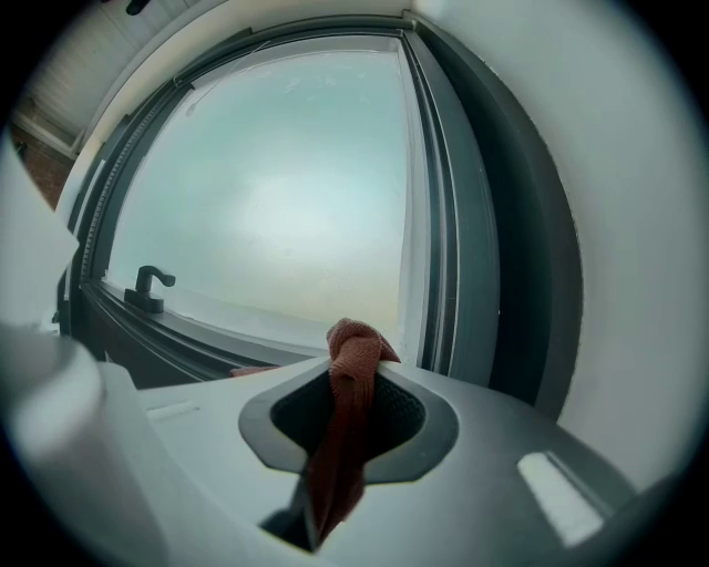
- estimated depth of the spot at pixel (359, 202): 0.19m
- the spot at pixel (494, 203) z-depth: 0.09m
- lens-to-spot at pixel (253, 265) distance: 0.18m
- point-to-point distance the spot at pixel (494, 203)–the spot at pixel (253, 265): 0.24m
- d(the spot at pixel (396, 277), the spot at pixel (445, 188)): 0.10m
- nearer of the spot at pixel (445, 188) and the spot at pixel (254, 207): the spot at pixel (445, 188)
